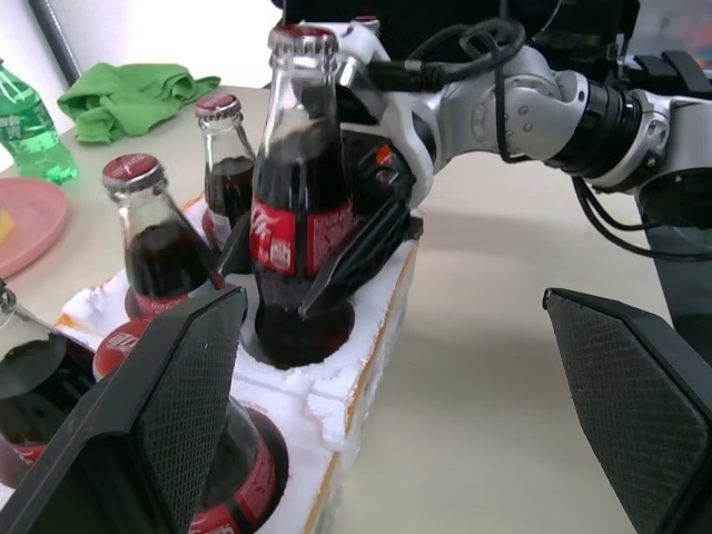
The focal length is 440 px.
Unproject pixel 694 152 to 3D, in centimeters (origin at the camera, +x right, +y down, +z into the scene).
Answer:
(20.9, -7.2, 26.9)

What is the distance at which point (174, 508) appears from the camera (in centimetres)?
6.5

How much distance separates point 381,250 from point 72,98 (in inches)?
27.96

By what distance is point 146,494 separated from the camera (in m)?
0.06

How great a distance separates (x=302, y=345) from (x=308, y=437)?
48 millimetres

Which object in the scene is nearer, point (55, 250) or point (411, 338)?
point (411, 338)

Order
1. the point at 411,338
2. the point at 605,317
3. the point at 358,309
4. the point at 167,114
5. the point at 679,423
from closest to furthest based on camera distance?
1. the point at 679,423
2. the point at 605,317
3. the point at 358,309
4. the point at 411,338
5. the point at 167,114

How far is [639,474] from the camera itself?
0.07m

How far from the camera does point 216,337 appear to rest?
3.37 inches

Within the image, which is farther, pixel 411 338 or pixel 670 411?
pixel 411 338

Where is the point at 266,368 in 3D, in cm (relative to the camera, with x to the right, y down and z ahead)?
(-4.7, 5.3, 23.5)

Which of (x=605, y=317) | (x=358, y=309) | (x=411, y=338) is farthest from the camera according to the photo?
(x=411, y=338)

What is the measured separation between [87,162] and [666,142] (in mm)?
681

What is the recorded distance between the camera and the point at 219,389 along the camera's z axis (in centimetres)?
8.6

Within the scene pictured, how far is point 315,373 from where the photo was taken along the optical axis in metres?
0.23

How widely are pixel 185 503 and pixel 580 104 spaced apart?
291mm

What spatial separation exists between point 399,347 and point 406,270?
87mm

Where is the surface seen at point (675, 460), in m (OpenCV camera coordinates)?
(0.045, 0.027, 0.061)

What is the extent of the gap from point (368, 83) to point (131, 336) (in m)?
0.16

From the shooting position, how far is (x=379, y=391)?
1.076 ft

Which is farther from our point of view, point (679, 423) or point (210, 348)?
point (210, 348)

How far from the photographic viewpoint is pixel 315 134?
0.19 metres

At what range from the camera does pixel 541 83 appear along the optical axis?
0.864ft
